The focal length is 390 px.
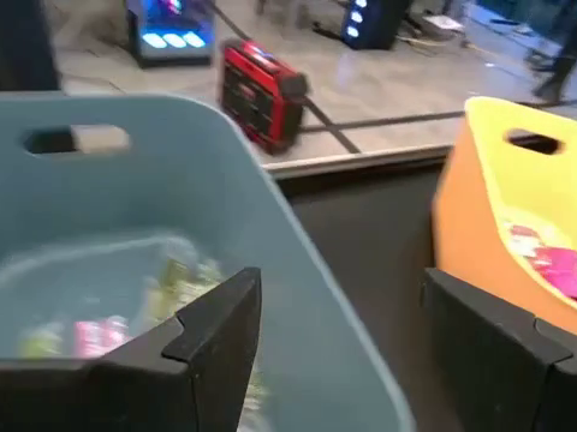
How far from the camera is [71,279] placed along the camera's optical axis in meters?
0.281

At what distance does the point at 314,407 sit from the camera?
0.605 feet

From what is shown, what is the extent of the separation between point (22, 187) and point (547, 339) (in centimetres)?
29.6

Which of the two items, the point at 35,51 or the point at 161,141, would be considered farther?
the point at 35,51

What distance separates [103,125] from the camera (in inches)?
10.34

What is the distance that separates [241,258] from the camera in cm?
25.9

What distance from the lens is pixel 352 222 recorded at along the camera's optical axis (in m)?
0.394

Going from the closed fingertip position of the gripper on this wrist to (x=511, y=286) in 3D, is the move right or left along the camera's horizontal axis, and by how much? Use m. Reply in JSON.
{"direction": "right", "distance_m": 0.116}

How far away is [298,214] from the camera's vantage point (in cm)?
38.9

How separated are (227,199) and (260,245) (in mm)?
51

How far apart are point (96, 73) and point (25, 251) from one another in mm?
2326

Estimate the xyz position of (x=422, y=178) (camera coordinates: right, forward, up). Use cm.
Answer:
(16.5, 47.1, 4.6)

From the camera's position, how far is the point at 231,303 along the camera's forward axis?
0.080 m

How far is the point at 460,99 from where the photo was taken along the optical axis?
2.924 metres

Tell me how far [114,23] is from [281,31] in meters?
1.355

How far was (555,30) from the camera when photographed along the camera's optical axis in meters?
3.783

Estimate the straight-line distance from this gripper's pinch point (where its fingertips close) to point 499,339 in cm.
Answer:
4.8

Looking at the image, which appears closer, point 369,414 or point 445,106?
point 369,414

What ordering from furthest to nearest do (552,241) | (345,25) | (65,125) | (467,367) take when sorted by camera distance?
(345,25) → (552,241) → (65,125) → (467,367)

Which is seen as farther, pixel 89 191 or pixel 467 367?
pixel 89 191

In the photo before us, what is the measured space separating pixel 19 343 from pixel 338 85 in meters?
2.701

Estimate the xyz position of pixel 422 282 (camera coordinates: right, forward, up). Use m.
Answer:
(0.122, 0.348, -0.061)

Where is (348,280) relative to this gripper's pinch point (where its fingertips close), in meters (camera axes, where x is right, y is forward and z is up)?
(0.037, 0.228, -0.036)

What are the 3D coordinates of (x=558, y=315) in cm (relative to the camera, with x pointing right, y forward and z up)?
(14.4, 19.9, -5.3)

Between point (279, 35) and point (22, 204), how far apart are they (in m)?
3.324

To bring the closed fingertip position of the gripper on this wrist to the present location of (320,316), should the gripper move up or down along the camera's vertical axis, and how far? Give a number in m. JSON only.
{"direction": "down", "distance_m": 0.025}

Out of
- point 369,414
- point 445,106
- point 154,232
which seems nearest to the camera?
point 369,414
